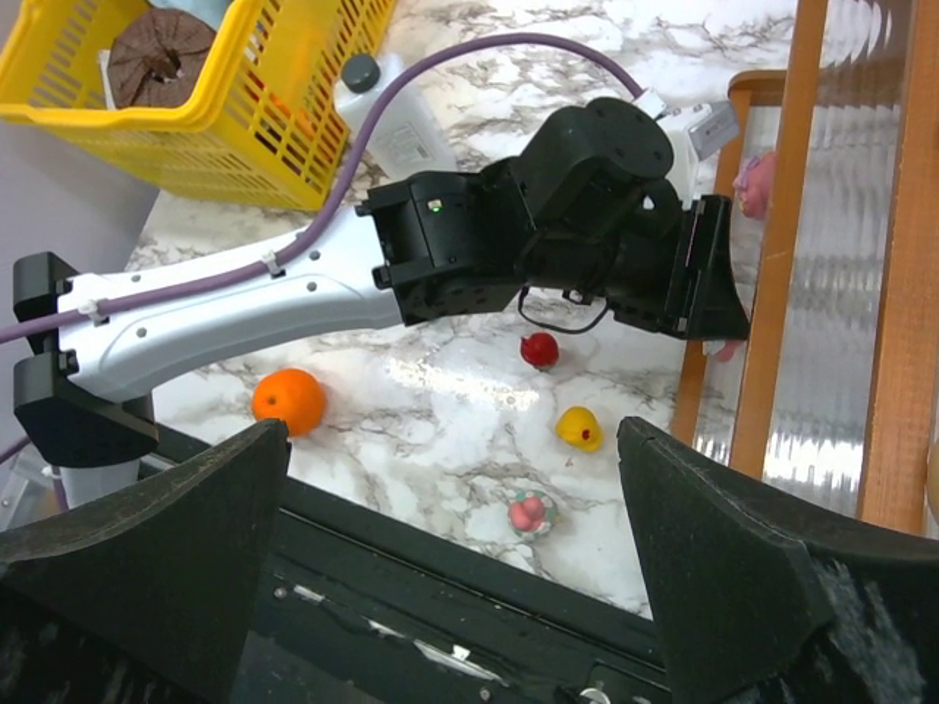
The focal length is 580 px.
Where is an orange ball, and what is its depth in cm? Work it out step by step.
Location: (291, 396)
Edges: (259, 385), (321, 415)
Size in the image = √((321 - 259)² + (415 - 385)²) = 69 px
True size ≈ 7.2 cm
Distance = focal length × true size / size in the image = 580 × 7.2 / 69 = 60.5 cm
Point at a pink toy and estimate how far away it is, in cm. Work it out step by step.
Location: (754, 179)
Edges: (746, 216), (758, 157)
Size in the image = √((758 - 746)² + (216 - 157)²) = 60 px
True size ≈ 5.1 cm
Distance = focal length × true size / size in the image = 580 × 5.1 / 60 = 49.3 cm
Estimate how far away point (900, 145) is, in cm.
26.1
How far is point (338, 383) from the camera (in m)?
0.660
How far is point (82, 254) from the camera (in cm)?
80.1
